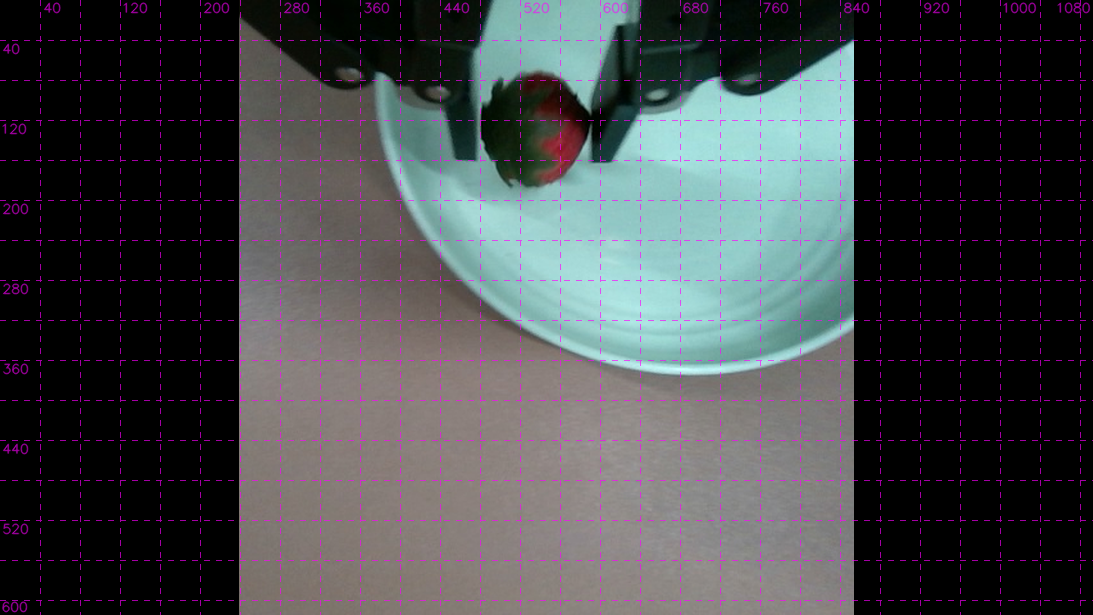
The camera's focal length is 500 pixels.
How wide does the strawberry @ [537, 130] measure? Approximately 0.031m
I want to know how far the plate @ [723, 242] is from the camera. Approximately 0.177m
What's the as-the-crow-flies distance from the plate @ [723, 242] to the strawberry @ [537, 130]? Approximately 0.085m
